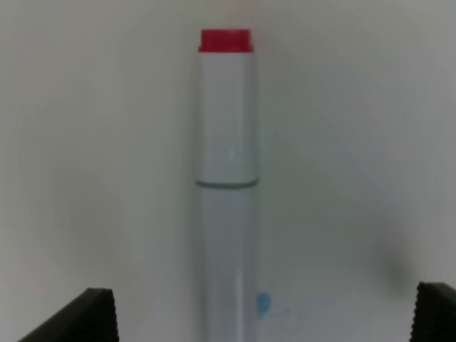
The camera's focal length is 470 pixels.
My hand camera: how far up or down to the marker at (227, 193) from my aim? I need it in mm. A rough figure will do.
Nudge it 26mm up.
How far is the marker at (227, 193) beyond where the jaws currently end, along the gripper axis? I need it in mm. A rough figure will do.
About 11mm, forward only.
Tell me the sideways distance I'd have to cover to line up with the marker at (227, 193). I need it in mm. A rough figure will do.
10mm left, more or less.
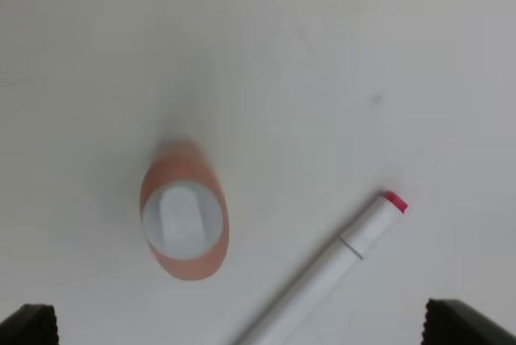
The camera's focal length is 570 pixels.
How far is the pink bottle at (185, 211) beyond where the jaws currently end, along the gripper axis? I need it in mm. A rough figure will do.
About 54mm, forward only.
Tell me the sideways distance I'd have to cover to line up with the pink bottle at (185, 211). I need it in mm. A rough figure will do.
14mm left, more or less.
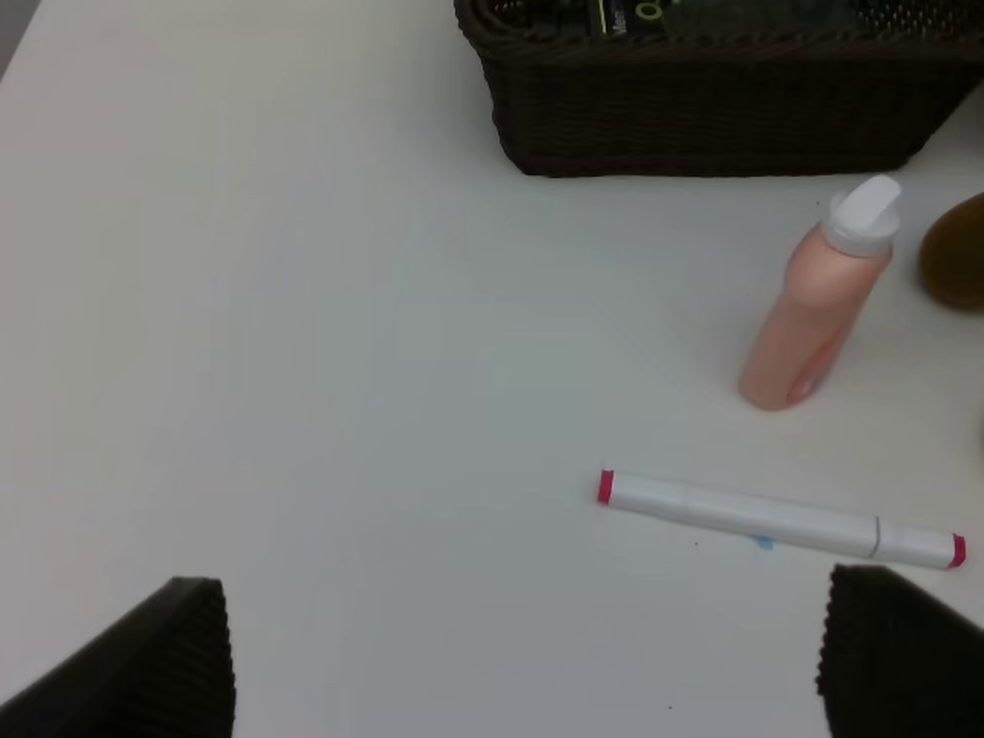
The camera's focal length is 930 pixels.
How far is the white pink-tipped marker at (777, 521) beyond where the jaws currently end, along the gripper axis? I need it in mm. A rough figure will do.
About 255mm, forward only.
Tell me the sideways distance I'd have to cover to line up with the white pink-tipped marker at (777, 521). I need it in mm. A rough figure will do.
121mm right, more or less.
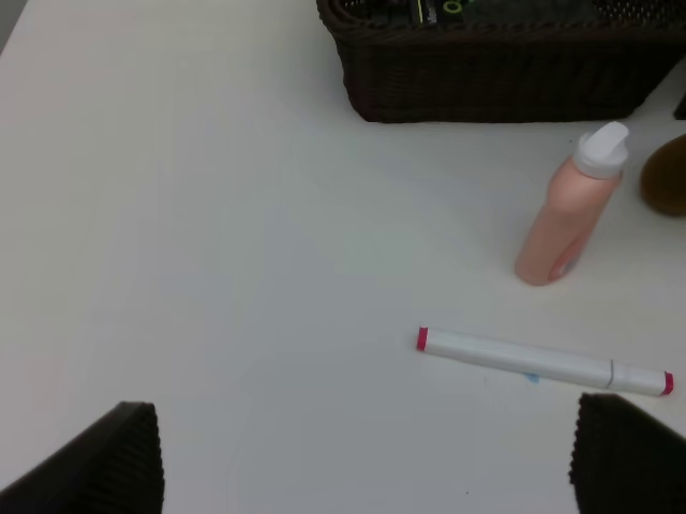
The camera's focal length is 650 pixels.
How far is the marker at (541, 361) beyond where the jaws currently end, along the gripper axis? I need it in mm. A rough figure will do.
About 248mm, forward only.
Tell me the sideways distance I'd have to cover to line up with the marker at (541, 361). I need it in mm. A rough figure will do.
119mm right, more or less.
